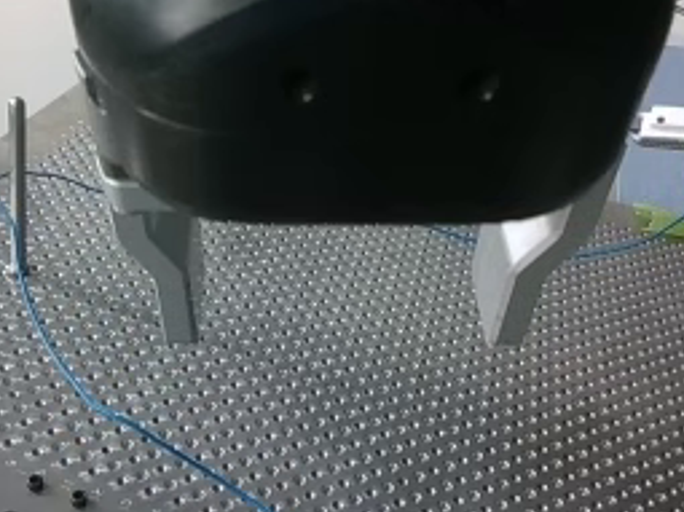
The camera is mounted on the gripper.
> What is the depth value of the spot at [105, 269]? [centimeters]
roughly 69.9 centimeters
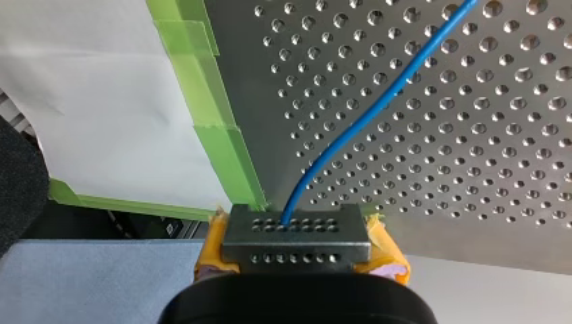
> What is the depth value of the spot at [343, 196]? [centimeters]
roughly 36.3 centimeters
